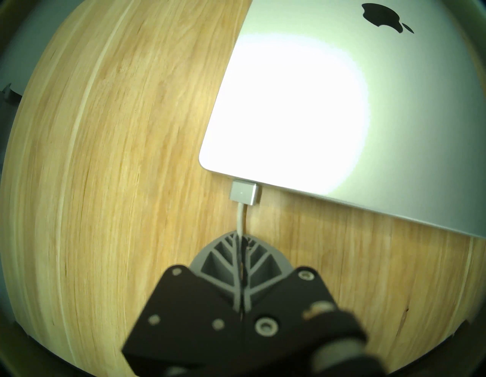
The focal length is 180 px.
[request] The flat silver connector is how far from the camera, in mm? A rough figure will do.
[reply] About 113 millimetres
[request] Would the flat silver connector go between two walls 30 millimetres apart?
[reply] Yes
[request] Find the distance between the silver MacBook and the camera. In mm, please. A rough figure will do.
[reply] About 104 millimetres
